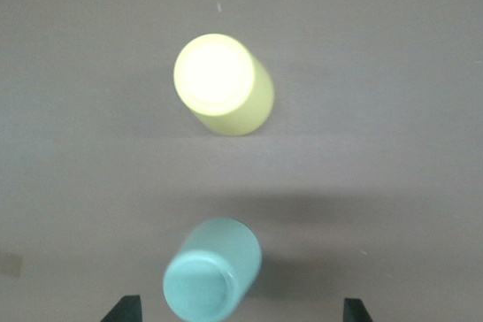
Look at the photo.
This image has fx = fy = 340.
- Measure the width of the yellow cup near [222, 82] from the image. (in centimetres)
= 5.7
- Edge to edge, how wide is the pale green plastic cup near [214, 268], in centimetres?
= 5.9
- Quick one: depth of the yellow cup near [222, 82], in centimetres?
= 23.4
- Tell me the distance from the viewpoint to the pale green plastic cup near [214, 268]. (in centimetres)
= 24.6
